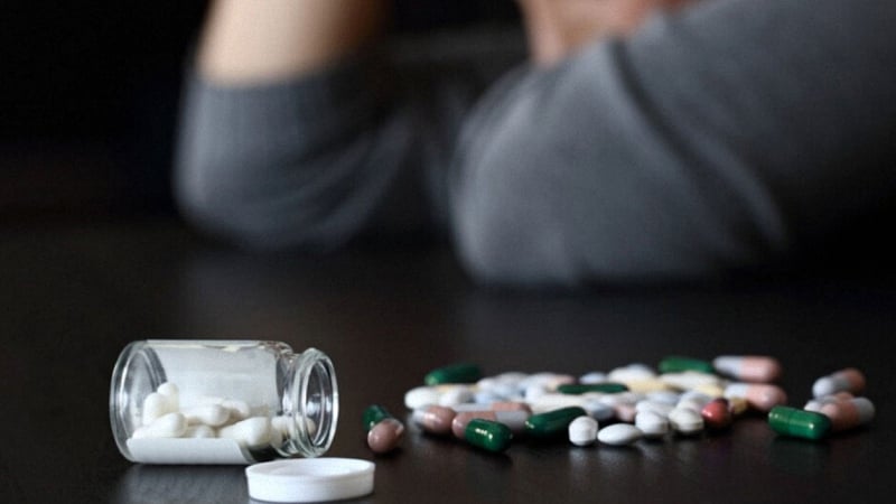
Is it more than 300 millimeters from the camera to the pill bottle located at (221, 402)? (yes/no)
yes
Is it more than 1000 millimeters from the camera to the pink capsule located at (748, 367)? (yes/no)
no
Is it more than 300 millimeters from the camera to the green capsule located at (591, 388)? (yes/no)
yes
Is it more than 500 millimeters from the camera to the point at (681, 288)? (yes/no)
yes
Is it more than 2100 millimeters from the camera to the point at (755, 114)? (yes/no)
no
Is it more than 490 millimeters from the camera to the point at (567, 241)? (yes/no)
yes
